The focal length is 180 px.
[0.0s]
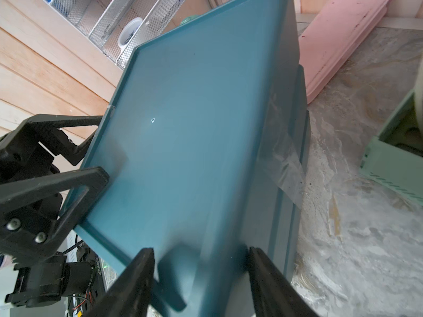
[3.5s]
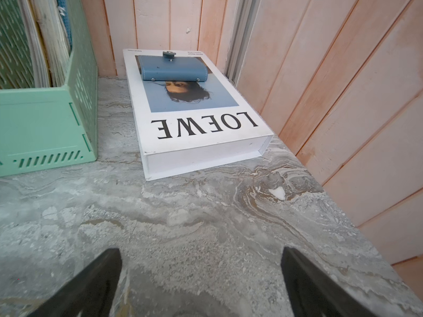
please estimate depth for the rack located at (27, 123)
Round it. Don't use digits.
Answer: Fifteen centimetres.
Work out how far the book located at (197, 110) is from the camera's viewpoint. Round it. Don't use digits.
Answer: Twenty-five centimetres.
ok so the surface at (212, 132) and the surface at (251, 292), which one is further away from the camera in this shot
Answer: The surface at (212, 132).
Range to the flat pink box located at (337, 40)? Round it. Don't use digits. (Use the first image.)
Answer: Thirty centimetres.
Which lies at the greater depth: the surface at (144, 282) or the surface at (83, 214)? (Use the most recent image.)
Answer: The surface at (83, 214).
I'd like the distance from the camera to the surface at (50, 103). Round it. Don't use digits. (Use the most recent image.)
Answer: Fifteen centimetres.
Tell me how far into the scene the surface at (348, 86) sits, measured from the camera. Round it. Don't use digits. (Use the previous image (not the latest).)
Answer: Thirty centimetres.
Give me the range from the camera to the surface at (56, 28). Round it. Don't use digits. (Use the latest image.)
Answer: Sixteen centimetres.
